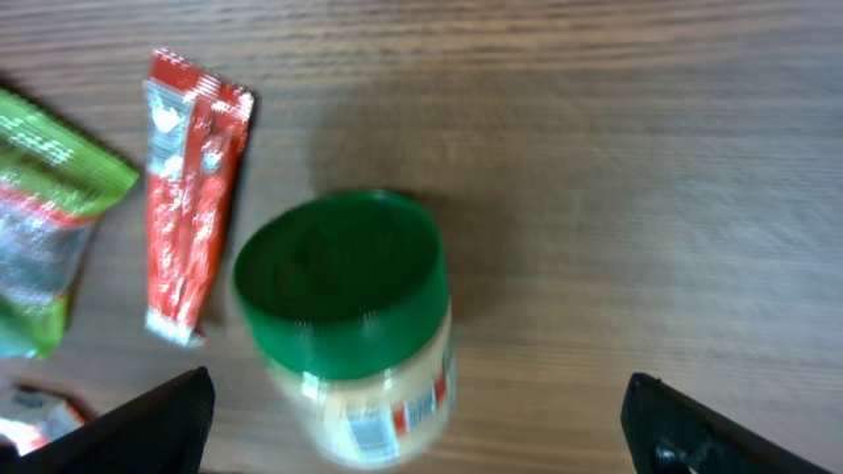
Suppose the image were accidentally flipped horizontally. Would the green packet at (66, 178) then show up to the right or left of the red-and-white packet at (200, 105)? right
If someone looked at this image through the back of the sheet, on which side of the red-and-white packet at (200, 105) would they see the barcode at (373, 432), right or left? left
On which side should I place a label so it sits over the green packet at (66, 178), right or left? left
